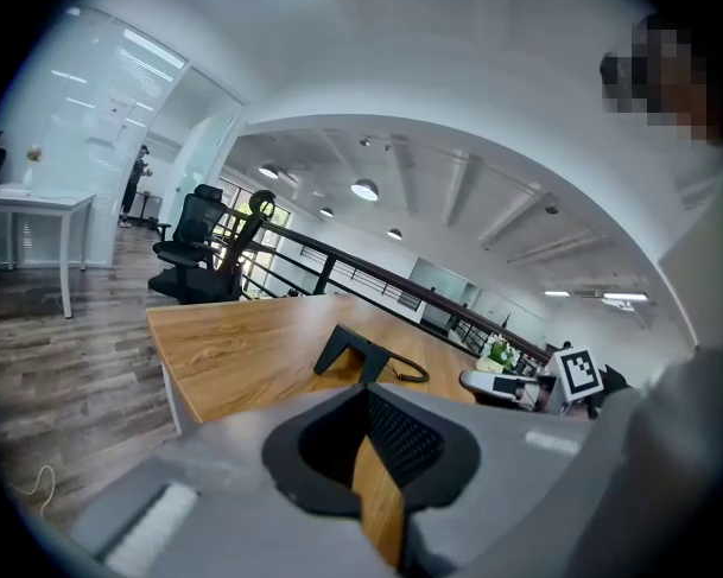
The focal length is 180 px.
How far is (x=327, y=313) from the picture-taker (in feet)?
2.155

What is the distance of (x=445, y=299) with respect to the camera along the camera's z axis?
1.057 meters

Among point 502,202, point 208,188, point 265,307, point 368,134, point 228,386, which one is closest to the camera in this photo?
point 228,386

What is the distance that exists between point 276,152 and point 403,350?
6.043 metres

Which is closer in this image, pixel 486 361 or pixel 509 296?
pixel 486 361

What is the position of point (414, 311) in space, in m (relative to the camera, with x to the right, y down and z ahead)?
(1.981, 0.835, 6.464)

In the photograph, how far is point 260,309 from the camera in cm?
46.9

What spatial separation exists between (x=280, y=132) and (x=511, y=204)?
18.465 ft

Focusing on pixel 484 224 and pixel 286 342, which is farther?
pixel 484 224

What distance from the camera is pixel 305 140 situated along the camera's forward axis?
363.3 centimetres

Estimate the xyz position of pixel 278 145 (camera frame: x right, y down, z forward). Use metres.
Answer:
(-2.260, -3.958, 3.902)

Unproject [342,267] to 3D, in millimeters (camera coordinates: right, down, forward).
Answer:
(-743, -840, 6970)

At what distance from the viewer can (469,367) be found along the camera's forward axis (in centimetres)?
72.1

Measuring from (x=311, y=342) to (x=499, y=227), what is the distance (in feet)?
18.042

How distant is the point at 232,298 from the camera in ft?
3.460

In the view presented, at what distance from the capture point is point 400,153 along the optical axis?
3323 mm

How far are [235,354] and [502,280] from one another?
7.224 m

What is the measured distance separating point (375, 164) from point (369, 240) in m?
3.089

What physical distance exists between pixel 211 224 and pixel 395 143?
11.559 ft

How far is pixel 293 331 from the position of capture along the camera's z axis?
17.41 inches

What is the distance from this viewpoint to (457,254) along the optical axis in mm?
5804

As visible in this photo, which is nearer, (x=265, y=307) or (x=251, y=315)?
(x=251, y=315)

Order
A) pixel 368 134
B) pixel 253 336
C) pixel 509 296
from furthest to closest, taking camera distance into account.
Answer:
pixel 509 296, pixel 368 134, pixel 253 336
